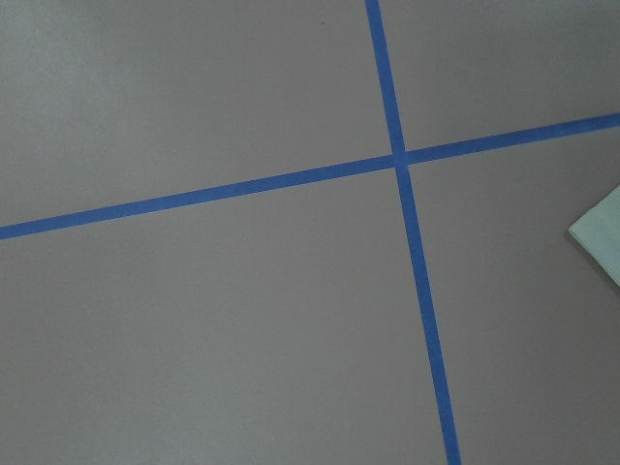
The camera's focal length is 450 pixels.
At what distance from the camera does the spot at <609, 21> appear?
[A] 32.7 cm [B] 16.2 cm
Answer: A
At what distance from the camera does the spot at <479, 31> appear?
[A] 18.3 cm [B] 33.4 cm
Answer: B
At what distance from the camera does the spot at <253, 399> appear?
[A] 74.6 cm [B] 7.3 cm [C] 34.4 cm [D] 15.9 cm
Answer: C
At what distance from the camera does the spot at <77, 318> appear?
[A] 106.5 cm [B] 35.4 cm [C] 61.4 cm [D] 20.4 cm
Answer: B
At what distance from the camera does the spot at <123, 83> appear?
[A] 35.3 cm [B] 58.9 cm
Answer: A
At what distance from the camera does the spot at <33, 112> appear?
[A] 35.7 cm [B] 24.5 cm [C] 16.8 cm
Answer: A
